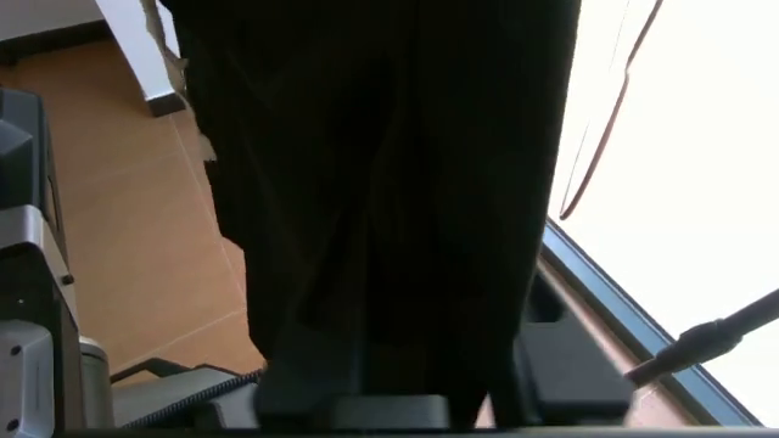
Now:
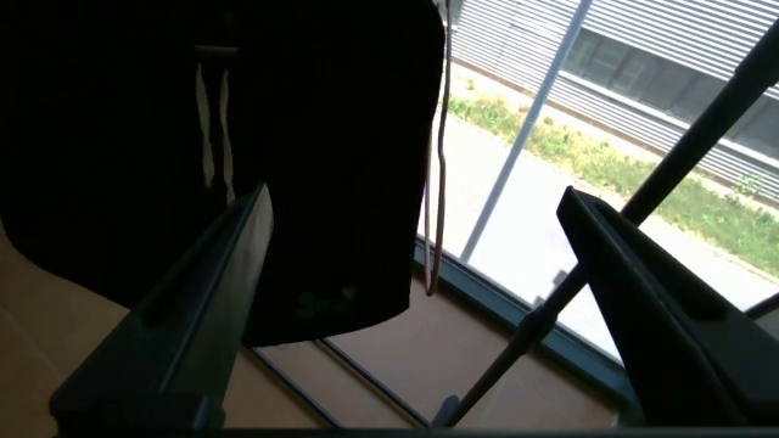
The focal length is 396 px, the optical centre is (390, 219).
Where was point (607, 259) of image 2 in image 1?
on the gripper
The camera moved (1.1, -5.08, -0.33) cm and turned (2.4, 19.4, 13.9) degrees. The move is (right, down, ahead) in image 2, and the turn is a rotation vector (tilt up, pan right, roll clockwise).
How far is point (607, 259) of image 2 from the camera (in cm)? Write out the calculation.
In image 1: it moves with the camera, so can't triangulate
Estimated depth ≈ 11.2 cm
